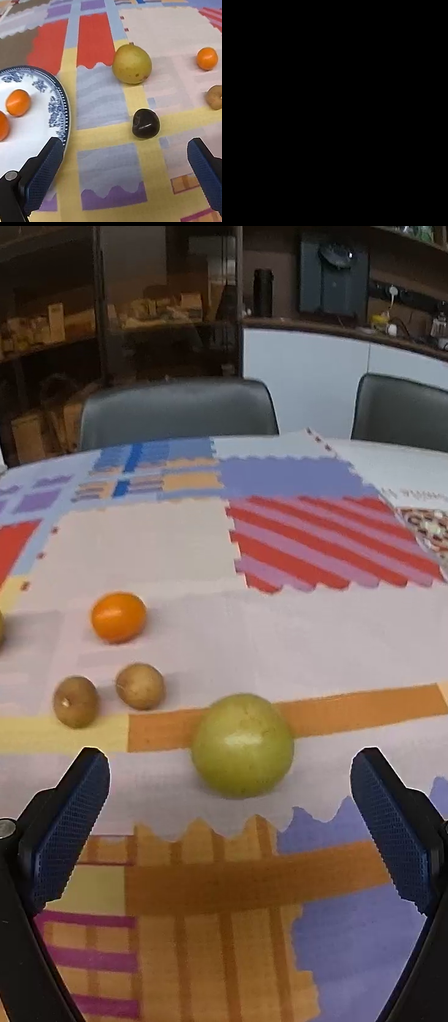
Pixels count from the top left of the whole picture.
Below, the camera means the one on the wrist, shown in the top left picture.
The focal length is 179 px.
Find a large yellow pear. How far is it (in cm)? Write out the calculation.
Position in the image: (132, 64)
Endpoints: (113, 60), (152, 68)
Size in the image = √((152 - 113)² + (68 - 60)²) = 40 px
True size ≈ 4.6 cm
Distance from the camera = focal length × true size / size in the image = 179 × 4.6 / 40 = 20.6 cm
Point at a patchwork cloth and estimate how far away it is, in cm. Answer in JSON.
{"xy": [98, 98], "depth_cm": 21.5}
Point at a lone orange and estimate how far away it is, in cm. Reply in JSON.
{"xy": [207, 59], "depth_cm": 22.2}
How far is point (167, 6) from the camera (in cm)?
38.0
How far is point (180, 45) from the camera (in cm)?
27.9
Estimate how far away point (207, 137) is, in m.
0.176
